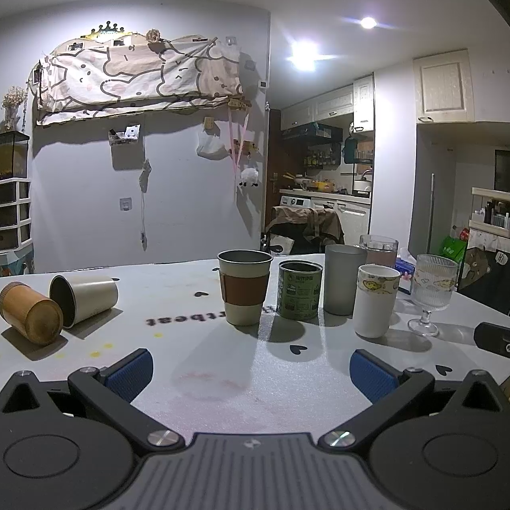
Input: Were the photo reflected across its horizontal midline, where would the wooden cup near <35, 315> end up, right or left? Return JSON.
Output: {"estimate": "left"}
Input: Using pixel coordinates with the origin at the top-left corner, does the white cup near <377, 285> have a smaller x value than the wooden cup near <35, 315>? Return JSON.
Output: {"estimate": "no"}
